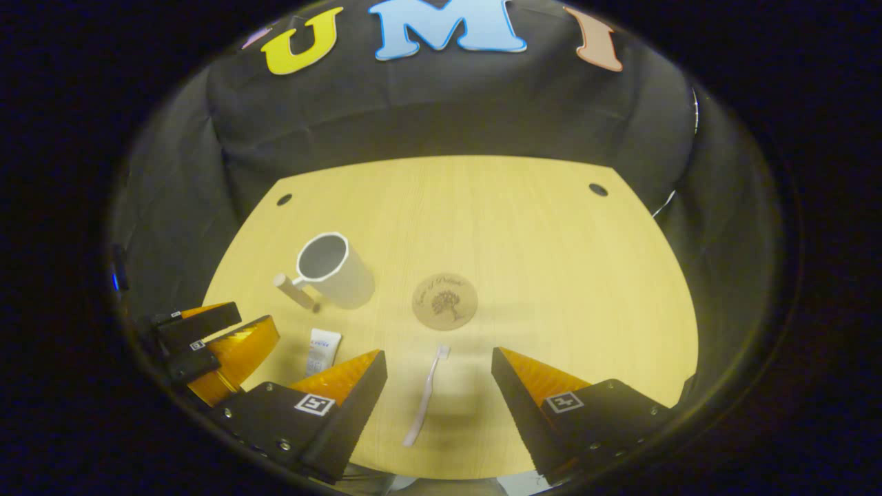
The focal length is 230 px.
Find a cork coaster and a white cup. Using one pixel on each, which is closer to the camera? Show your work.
Cork coaster: at (445, 295), depth ≈ 30.2 cm
White cup: at (344, 288), depth ≈ 26.1 cm
Comparison: 26.1 < 30.2
Closer to the camera: white cup
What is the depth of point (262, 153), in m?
0.548
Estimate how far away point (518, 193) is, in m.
0.431
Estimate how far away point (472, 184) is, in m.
0.468
